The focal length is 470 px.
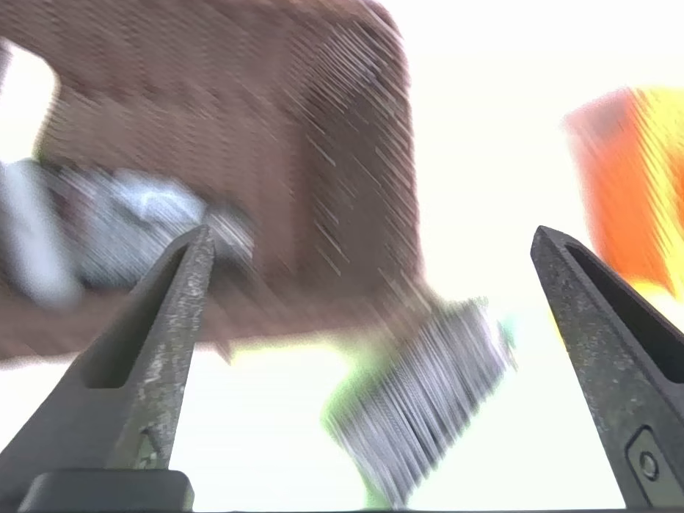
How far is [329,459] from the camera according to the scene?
0.318 metres

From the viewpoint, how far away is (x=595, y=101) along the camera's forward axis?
1.470ft

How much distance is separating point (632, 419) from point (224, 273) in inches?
10.40

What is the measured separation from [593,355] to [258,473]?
26.1cm

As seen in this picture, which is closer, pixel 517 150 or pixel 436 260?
pixel 436 260

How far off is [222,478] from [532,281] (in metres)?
0.284

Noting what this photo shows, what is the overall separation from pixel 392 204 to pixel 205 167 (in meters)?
0.138

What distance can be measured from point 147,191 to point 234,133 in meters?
0.075

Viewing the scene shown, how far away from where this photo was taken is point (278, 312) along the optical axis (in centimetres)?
24.9

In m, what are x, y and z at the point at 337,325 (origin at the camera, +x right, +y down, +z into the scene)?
(-0.003, 0.036, 0.251)

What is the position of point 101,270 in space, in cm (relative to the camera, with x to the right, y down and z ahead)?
(-14.3, 0.8, 27.8)

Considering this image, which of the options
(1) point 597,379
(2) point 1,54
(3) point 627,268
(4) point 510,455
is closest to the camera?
(1) point 597,379

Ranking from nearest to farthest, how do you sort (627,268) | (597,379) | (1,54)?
(597,379), (1,54), (627,268)

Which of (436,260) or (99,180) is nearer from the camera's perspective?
(99,180)

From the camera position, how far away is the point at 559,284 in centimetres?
10.9

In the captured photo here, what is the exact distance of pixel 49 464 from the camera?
0.060 metres

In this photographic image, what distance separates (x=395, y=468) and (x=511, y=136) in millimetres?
299

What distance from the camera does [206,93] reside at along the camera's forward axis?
32.5 cm

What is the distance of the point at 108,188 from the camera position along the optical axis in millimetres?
290

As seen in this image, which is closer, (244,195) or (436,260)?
(244,195)

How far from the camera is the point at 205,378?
30.4 centimetres

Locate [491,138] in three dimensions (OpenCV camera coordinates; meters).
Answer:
(0.133, -0.105, 0.422)

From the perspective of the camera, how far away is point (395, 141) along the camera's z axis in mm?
270
